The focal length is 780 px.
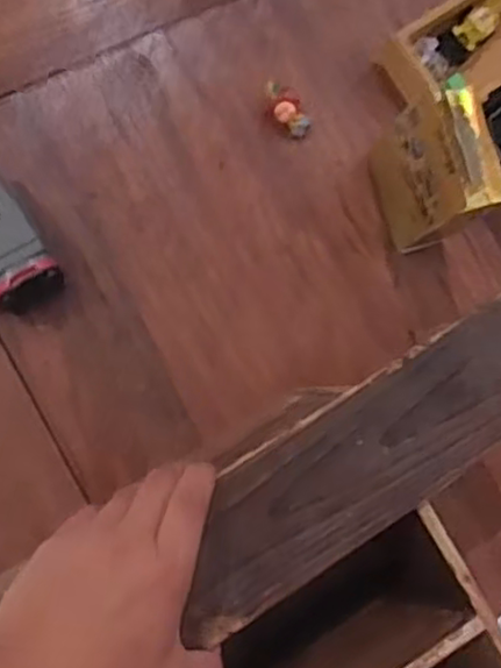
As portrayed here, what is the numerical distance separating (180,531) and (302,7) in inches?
19.66

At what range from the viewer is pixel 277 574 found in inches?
18.04

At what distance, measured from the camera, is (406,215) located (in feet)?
2.191

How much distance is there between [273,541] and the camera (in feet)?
1.506

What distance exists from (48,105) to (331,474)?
394 millimetres

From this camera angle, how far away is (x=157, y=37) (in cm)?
67.4

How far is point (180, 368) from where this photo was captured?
64.3 cm

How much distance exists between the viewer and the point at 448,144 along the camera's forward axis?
55.1cm

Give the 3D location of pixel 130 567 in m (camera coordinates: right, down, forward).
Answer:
(-0.063, 0.122, 0.406)

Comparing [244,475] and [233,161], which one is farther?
[233,161]

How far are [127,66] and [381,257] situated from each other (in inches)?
10.65

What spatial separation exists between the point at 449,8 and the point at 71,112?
1.085 feet

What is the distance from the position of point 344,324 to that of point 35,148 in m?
0.295

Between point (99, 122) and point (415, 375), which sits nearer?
point (415, 375)

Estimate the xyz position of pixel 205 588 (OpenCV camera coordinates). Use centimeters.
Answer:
(-2.6, 14.8, 45.0)

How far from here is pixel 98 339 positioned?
0.638m

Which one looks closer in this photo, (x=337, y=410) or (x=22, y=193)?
(x=337, y=410)

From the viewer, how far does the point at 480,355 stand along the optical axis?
495 mm

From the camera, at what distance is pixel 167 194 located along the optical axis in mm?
660

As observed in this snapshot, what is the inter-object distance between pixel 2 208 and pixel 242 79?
0.243 metres

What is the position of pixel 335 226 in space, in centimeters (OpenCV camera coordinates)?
(7.4, -9.3, 68.1)
